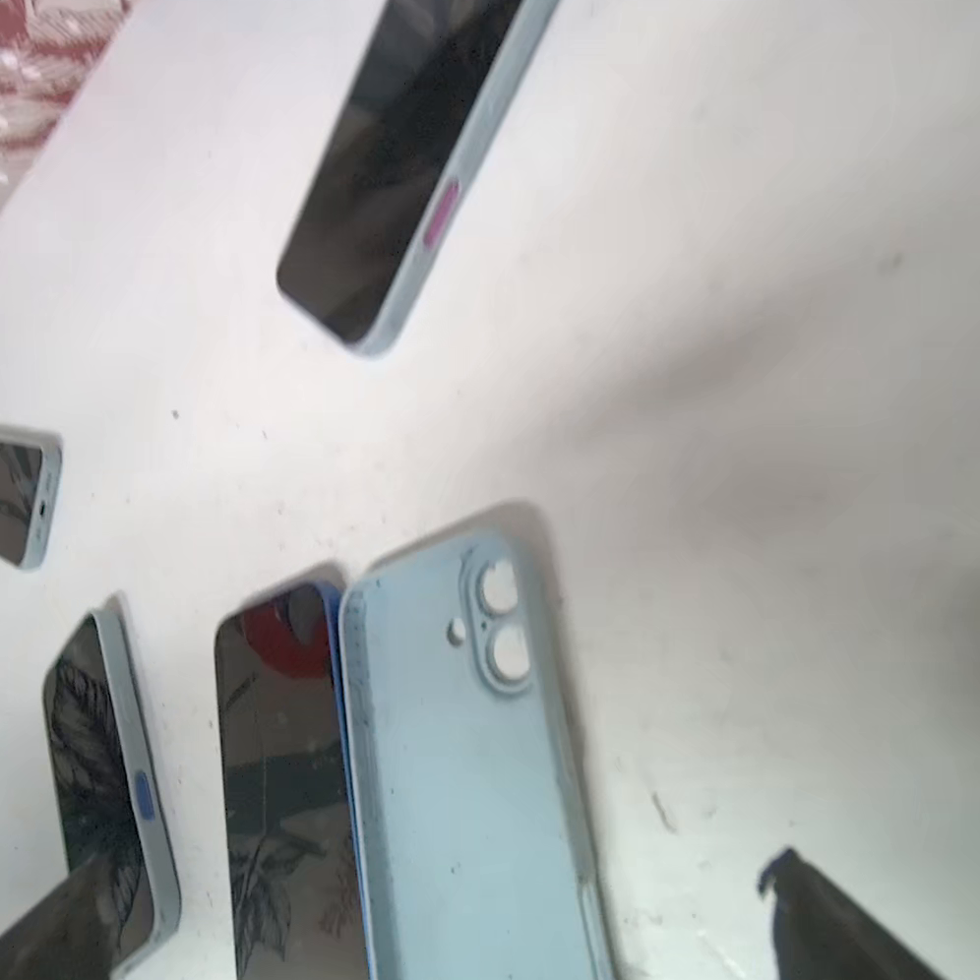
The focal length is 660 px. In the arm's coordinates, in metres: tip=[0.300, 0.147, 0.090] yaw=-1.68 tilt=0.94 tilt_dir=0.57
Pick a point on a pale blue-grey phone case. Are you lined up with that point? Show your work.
Pale blue-grey phone case: pixel (491, 956)
Going straight down, the gripper lands at: (673, 815)
Gap right in the picture ≈ -0.053 m
Gap up in the picture ≈ -0.040 m
Picture right, in the arm's axes = (cos(yaw), sin(yaw)) = (cos(-1.68), sin(-1.68)) = (-0.109, -0.994)
Picture up, in the arm's axes = (-sin(yaw), cos(yaw)) = (0.994, -0.109)
Move = gap right × picture right + gap up × picture up = -0.053 × (-0.109, -0.994) + (-0.040) × (0.994, -0.109) = (-0.034, 0.057) m
Goal = tip + move = (0.300, 0.147) + (-0.034, 0.057) = (0.266, 0.204) m
Length of the move = √((-0.034)² + 0.057²) = 0.066 m
Lined up (within 0.02 m)? 0.066 ≥ 0.02, so no
